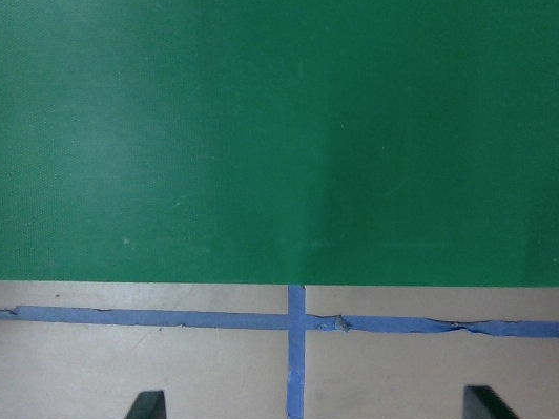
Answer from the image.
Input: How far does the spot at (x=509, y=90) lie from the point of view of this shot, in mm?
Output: 186mm
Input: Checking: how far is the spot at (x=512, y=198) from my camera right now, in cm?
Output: 19cm
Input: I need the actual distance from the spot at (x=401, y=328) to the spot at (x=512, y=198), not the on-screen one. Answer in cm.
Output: 12cm
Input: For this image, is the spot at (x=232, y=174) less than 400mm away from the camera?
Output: Yes
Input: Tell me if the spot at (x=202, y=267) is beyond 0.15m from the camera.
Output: Yes
